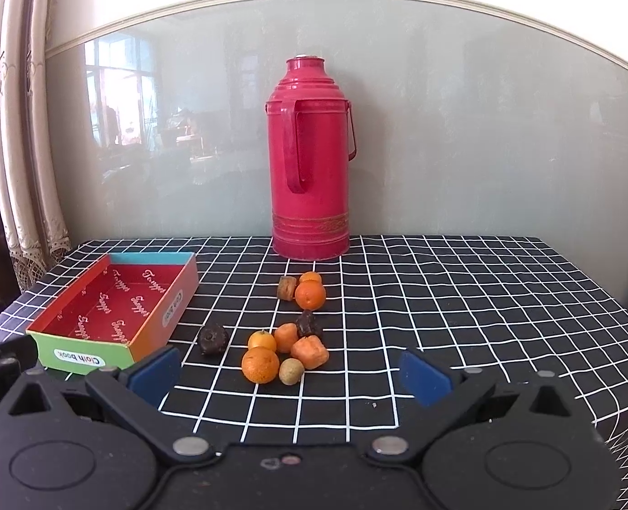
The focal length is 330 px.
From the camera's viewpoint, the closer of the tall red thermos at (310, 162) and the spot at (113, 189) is the tall red thermos at (310, 162).
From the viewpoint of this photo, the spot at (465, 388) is 0.075 m away.
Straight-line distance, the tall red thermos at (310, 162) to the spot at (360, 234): 0.255 m.
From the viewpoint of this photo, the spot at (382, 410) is 0.293 m away.
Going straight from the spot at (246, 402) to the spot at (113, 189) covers 0.674 m.
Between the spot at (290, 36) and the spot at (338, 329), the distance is 0.581 m.
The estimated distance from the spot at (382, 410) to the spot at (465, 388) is 0.248 m.
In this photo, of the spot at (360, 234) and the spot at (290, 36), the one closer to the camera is the spot at (290, 36).
